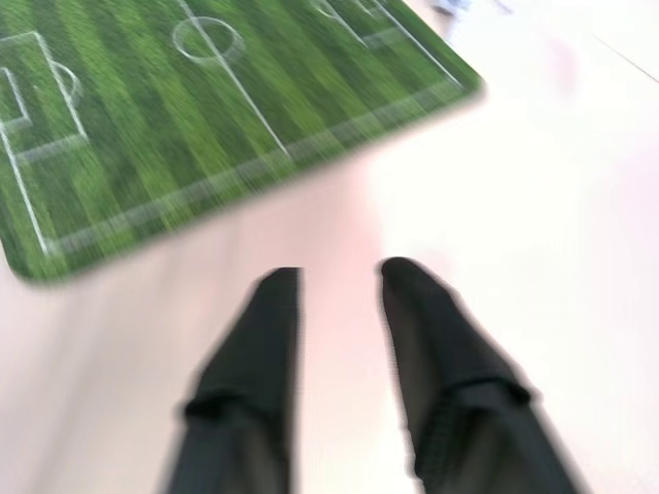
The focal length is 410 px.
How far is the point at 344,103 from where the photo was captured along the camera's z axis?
20.9cm

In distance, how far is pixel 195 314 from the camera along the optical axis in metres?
0.155

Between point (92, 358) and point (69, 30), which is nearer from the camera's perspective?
point (92, 358)

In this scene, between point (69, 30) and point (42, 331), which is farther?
point (69, 30)

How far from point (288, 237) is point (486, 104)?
0.136 metres

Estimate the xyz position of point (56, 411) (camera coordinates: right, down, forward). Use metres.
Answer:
(-0.092, 0.056, 0.137)

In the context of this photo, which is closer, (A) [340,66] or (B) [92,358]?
(B) [92,358]

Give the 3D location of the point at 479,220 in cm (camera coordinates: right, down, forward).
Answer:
(7.1, -1.2, 18.6)

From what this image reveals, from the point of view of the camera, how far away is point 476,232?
183 millimetres

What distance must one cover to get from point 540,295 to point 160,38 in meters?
0.221

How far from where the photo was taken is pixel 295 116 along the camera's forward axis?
20.1 centimetres

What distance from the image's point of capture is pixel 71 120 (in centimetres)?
18.0

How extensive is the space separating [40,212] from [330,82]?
147 millimetres

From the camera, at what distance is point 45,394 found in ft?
0.458

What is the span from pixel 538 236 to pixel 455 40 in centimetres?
13.0

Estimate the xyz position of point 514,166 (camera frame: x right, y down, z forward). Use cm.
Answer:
(9.5, -4.0, 20.3)

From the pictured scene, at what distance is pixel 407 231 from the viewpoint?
0.179 m

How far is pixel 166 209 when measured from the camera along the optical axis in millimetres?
168

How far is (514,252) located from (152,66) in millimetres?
193

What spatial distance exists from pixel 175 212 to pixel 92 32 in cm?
11.8

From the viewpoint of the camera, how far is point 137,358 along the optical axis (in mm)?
148
